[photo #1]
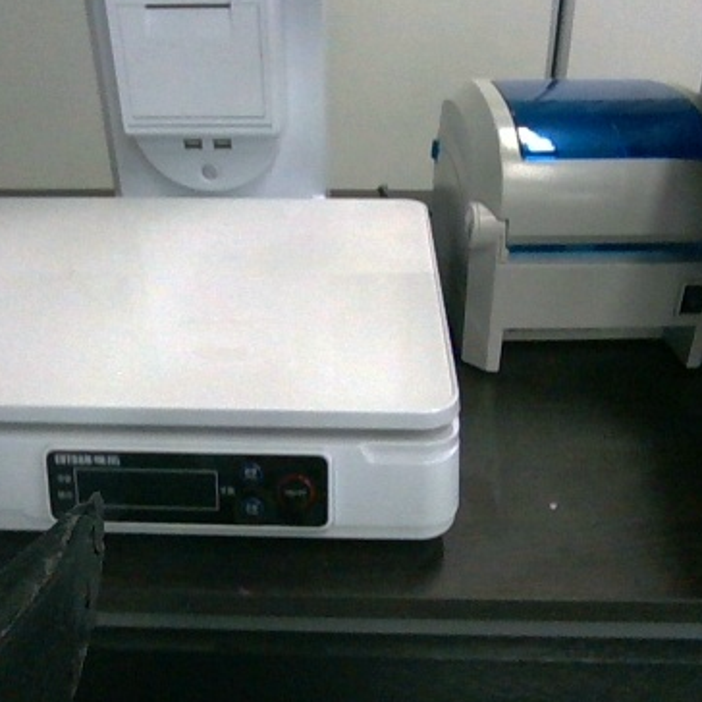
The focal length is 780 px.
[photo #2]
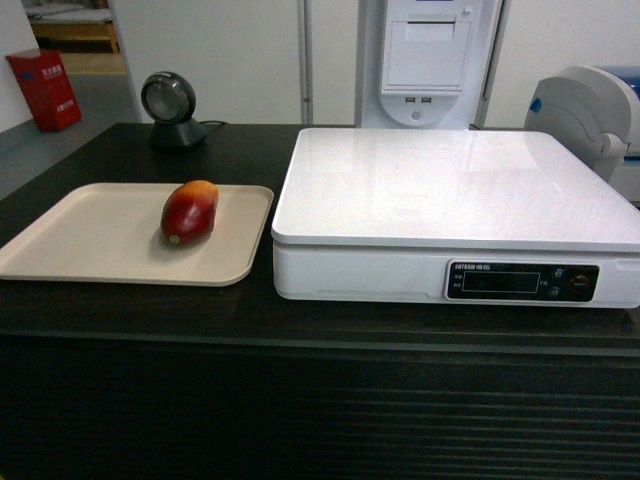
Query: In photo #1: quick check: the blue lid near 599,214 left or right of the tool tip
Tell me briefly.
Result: To grasp the blue lid near 599,214, the jaws have to slide right.
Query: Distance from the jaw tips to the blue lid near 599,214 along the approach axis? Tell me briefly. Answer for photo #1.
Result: The approach depth from the fingertips to the blue lid near 599,214 is about 38.6 cm.
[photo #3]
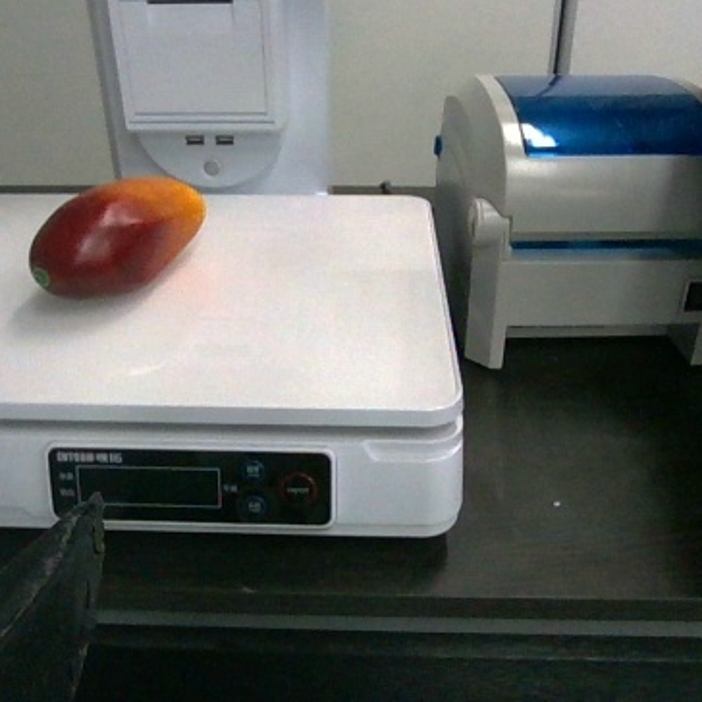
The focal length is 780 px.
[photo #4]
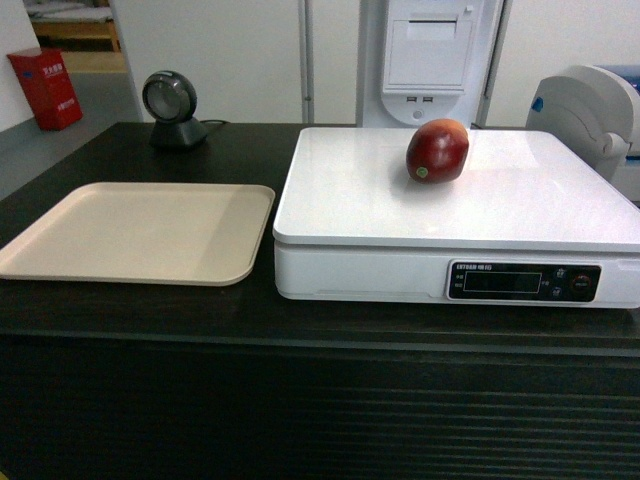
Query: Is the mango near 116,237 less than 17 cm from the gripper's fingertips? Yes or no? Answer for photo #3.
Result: no
